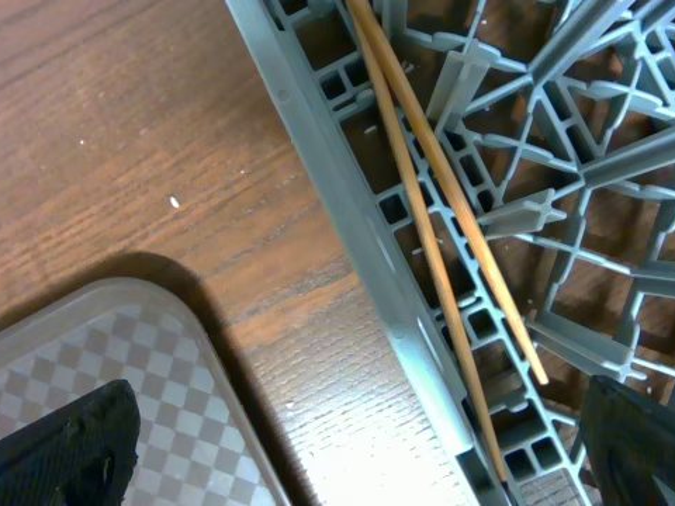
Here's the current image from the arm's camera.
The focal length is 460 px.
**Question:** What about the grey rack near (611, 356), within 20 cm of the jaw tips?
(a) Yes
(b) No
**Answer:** (a)

